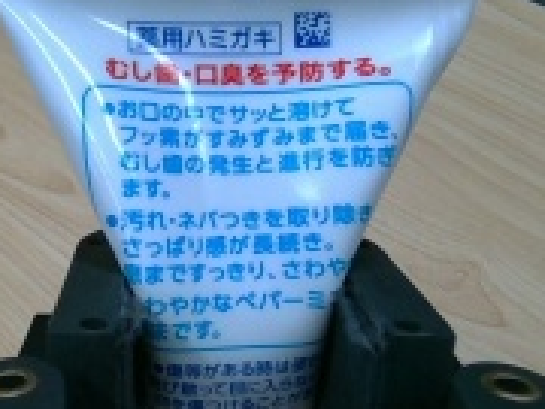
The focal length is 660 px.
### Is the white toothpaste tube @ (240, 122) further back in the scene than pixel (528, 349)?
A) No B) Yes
A

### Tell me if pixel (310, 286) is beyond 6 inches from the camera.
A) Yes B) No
B

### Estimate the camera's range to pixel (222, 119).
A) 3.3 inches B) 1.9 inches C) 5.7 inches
A

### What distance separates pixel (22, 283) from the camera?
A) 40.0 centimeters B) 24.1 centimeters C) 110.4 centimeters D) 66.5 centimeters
B

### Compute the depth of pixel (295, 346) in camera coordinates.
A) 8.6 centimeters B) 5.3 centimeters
A

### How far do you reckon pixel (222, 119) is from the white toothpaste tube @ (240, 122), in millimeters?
2 millimeters.

